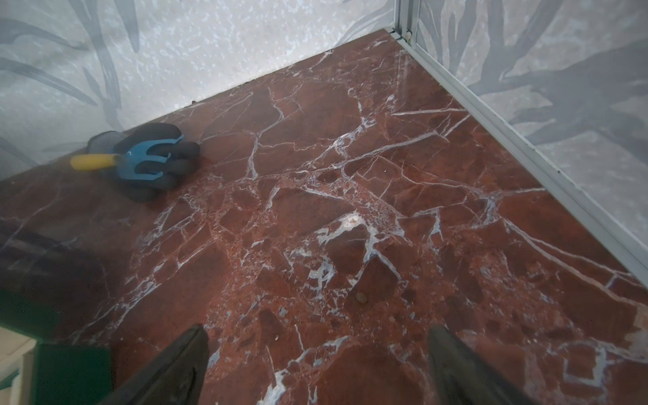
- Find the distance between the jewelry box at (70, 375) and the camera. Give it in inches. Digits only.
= 7.5
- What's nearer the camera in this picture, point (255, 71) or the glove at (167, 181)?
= glove at (167, 181)
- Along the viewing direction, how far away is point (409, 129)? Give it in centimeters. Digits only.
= 28.1
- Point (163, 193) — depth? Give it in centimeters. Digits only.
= 32.4
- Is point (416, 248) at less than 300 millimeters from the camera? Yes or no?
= yes
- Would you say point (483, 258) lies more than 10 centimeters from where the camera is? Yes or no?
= yes
